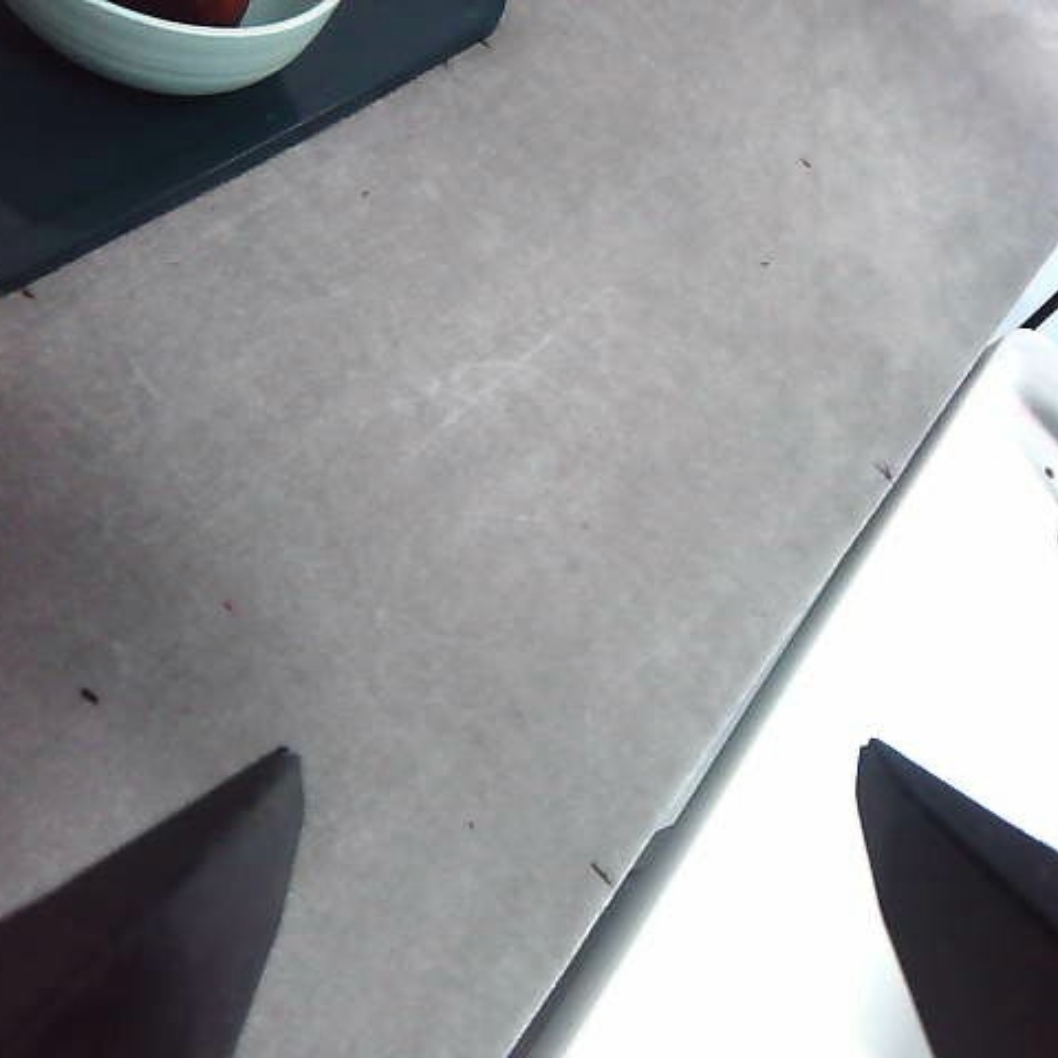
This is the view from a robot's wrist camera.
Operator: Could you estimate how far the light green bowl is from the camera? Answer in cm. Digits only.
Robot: 28.8
